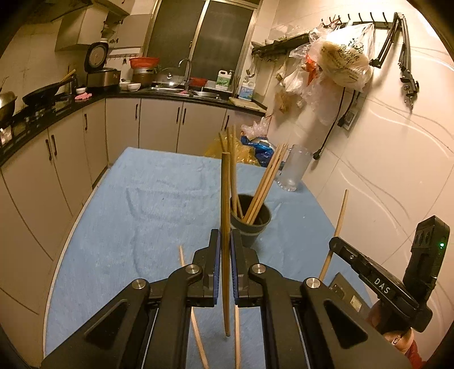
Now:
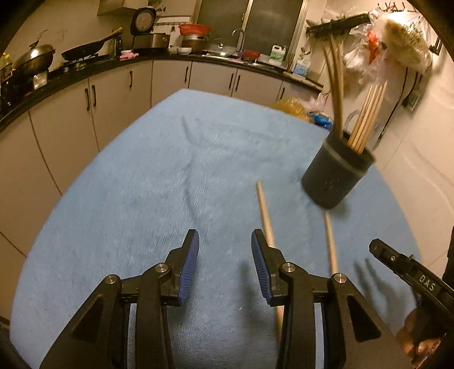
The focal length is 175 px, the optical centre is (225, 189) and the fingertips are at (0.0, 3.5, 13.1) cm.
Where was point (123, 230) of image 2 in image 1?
[104, 288]
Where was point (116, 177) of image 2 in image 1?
[90, 253]
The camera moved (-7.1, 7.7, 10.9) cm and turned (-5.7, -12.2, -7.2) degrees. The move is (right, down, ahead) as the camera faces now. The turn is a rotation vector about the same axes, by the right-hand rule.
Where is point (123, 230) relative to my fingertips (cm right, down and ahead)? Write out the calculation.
In image 1: (104, 288)
Lens distortion: too large to triangulate
Depth ~ 14.2 cm
Right of the camera ~ -9.7 cm
Down from the camera ~ 3.9 cm
From the fingertips = (right, down, depth) - fingertips = (-9.7, 3.9, 14.2) - (0.0, 3.5, 13.1) = (-9.7, 0.4, 1.1) cm
Between the fingers? no
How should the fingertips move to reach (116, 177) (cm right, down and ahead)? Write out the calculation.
In image 1: (90, 253)
Lens distortion: too large to triangulate
Depth ~ 18.3 cm
Right of the camera ~ -13.3 cm
Down from the camera ~ -1.5 cm
From the fingertips = (right, down, depth) - fingertips = (-13.3, -1.5, 18.3) - (0.0, 3.5, 13.1) = (-13.3, -5.0, 5.2) cm
Between the fingers? no
